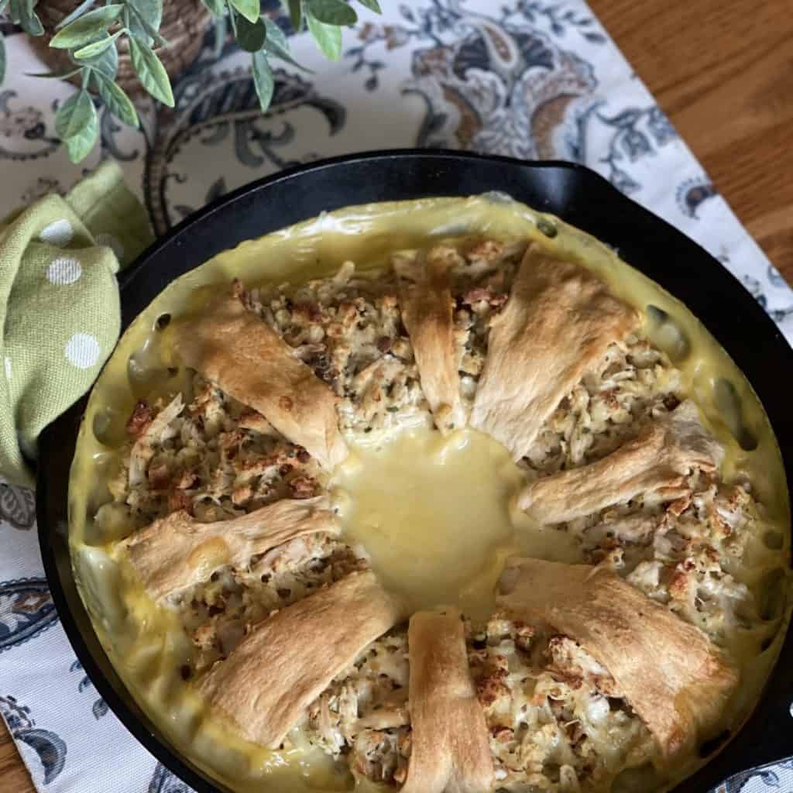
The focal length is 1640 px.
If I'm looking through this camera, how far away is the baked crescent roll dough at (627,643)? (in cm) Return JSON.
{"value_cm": 67.6}
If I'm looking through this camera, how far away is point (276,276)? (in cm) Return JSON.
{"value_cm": 76.8}
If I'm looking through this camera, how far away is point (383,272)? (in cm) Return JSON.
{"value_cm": 76.4}
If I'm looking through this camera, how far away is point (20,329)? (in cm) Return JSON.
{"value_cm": 69.6}
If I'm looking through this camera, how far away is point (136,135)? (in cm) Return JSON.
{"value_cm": 83.4}
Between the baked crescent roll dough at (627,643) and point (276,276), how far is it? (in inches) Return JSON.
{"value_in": 9.4}
